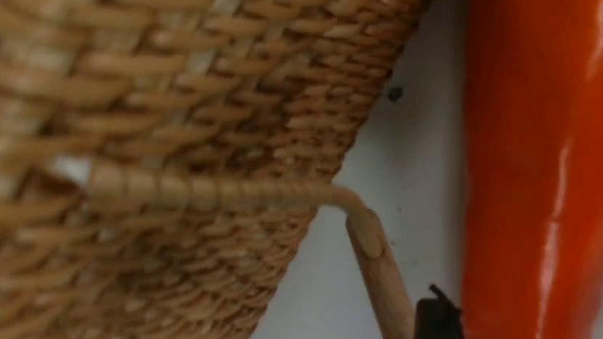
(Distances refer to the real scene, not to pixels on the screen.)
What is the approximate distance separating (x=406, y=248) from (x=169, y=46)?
10.1cm

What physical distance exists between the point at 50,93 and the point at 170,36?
16 millimetres

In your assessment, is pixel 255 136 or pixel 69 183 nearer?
pixel 69 183

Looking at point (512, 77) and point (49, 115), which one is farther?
point (512, 77)

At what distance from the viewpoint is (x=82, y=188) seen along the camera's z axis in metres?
0.08

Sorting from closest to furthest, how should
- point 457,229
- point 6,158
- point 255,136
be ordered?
point 6,158 < point 255,136 < point 457,229

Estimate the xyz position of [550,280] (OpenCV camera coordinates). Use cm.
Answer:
(4.8, 2.2, 12.5)

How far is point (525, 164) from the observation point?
12.0cm

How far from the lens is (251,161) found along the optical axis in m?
0.12

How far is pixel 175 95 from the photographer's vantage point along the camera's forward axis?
0.09m

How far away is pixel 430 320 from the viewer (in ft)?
0.34

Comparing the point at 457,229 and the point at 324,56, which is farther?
the point at 457,229

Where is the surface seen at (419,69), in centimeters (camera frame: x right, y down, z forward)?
(2.9, -2.4, 15.8)

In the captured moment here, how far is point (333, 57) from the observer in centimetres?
11.9

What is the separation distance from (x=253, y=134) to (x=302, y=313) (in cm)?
8.1

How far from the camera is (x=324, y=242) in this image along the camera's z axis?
0.571 ft

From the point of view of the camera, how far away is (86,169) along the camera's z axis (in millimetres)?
81

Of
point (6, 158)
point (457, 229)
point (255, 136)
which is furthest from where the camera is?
point (457, 229)

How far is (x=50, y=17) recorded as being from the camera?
0.07m

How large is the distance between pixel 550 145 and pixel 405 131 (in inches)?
1.97

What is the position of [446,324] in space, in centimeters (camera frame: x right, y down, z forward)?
(2.3, 2.4, 10.2)

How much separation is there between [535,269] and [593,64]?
4.0 centimetres
